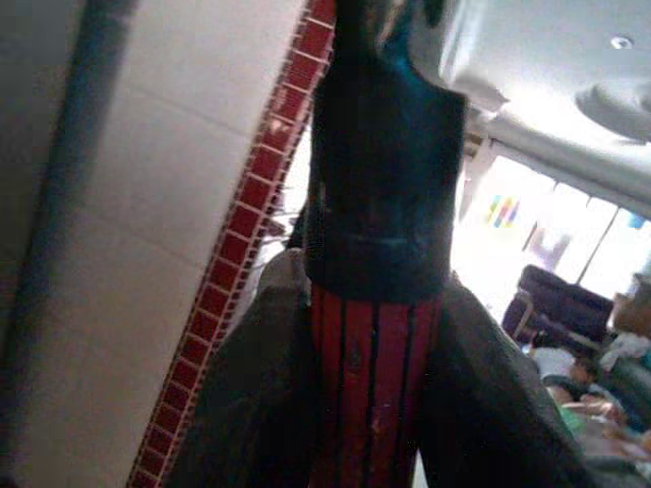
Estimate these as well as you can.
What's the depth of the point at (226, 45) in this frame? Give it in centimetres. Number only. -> 62
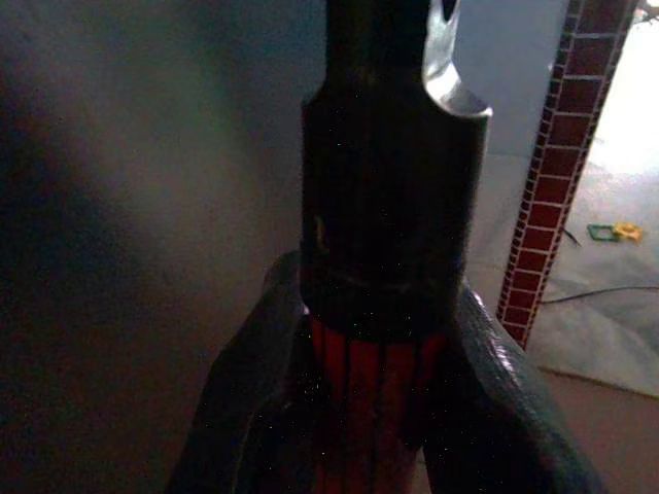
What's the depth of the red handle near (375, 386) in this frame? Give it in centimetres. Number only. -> 6
